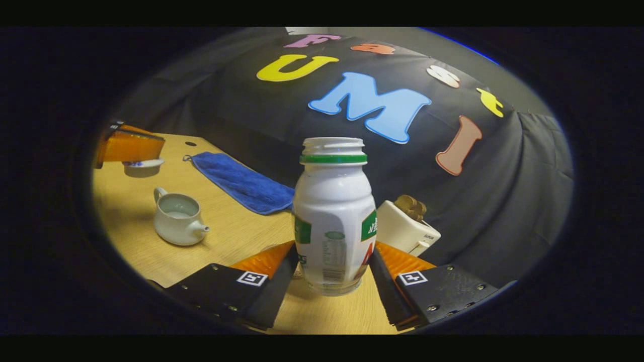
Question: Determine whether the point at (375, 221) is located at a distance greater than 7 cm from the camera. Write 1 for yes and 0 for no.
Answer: 1

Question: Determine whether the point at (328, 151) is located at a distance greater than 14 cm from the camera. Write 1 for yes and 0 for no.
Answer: 0

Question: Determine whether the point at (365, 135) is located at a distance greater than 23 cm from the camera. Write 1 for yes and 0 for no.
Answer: 1

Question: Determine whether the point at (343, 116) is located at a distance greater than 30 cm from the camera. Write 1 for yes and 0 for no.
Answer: 1

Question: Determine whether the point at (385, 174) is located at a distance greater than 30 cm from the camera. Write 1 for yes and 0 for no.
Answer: 1

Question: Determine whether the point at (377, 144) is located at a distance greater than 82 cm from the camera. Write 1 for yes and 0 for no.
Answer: 0

